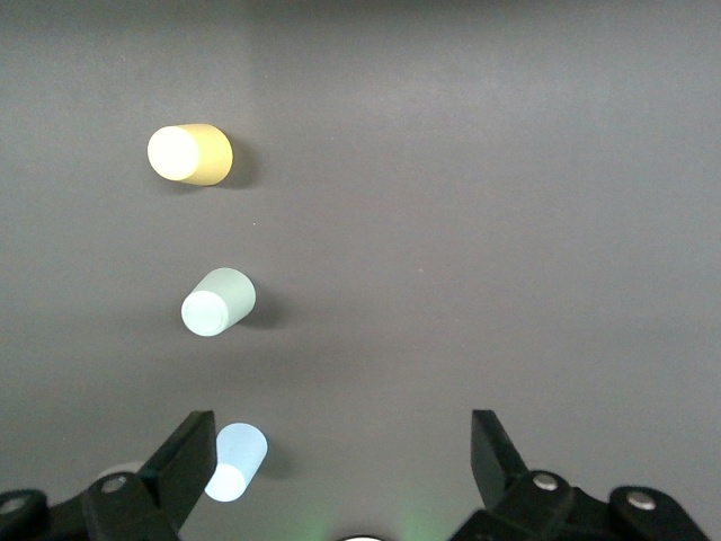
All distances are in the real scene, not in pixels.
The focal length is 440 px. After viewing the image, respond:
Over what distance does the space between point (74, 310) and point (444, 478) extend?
58.3 cm

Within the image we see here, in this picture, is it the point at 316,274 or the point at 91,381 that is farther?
the point at 91,381

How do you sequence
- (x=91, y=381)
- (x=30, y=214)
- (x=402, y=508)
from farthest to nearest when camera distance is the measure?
1. (x=402, y=508)
2. (x=91, y=381)
3. (x=30, y=214)

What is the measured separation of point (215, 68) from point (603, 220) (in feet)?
1.71

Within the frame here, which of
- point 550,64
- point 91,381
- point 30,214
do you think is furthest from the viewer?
point 91,381

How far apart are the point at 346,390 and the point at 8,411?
1.630 feet

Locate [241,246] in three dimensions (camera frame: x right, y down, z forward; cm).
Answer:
(-16.0, -3.4, 57.4)

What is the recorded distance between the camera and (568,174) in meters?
0.55

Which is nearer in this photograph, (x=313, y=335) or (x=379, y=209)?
(x=379, y=209)

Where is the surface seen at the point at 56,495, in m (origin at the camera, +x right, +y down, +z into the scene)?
(-0.472, 0.344, 0.666)

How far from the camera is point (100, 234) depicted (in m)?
0.57

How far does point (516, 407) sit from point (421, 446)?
14.9 cm

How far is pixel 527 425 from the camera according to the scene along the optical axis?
63.1 cm

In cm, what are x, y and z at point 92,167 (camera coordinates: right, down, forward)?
(-34.5, -13.4, 55.2)

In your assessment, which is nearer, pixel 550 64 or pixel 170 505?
pixel 170 505

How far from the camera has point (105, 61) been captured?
1.712ft

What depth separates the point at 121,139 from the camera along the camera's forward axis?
0.54m

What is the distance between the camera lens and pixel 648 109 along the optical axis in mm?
529

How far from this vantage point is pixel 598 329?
1.956 ft

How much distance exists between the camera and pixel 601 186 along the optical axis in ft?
1.81

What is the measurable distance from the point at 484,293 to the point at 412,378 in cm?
15.5

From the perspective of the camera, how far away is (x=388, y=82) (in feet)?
1.72

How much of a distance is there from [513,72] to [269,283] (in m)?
0.40
